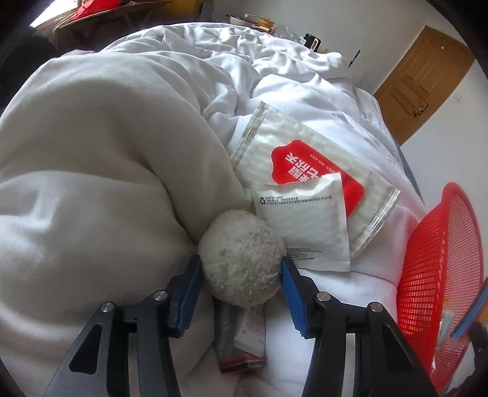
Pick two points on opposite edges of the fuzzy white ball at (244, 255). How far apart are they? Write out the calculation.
Physical size: about 5.8 cm
Edges: (219, 299), (264, 221)
Size in pixels = sqrt((264 - 219)^2 + (299 - 221)^2) = 90 px
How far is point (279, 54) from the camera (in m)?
0.41
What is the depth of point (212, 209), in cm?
13.6
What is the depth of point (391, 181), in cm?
17.8
